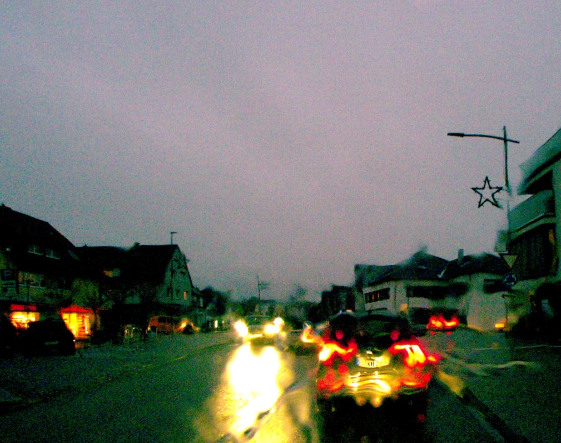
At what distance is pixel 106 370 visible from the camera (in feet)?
39.4

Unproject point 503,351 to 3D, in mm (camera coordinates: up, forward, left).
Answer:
(-4345, 13940, -7774)

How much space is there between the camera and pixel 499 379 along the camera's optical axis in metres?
8.25

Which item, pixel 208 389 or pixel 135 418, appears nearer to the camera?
pixel 135 418

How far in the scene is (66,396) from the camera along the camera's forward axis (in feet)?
27.9

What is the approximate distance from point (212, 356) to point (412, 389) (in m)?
11.4

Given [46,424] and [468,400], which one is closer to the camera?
[46,424]

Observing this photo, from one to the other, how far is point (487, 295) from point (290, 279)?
42644 millimetres

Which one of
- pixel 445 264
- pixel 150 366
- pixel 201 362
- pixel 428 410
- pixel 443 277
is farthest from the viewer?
pixel 445 264

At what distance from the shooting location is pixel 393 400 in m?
5.95

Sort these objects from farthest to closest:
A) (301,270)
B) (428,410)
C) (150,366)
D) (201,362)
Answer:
(301,270)
(201,362)
(150,366)
(428,410)

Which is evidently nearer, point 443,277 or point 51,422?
point 51,422

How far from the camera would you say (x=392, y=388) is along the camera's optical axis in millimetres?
5979

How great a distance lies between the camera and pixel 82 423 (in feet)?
20.8

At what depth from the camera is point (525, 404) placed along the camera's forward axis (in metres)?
6.26

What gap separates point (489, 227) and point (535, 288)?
35.1 feet

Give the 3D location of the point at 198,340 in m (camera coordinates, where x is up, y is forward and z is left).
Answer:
(-7.22, 27.03, 4.92)

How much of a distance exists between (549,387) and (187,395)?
6941mm

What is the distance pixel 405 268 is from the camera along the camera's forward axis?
6376 cm

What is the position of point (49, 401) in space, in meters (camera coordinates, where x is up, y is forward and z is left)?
(-3.26, 8.20, 4.19)

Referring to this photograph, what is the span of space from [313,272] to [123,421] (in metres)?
13.8

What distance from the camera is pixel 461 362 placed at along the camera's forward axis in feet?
37.2

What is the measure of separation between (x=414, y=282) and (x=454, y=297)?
20.1 feet
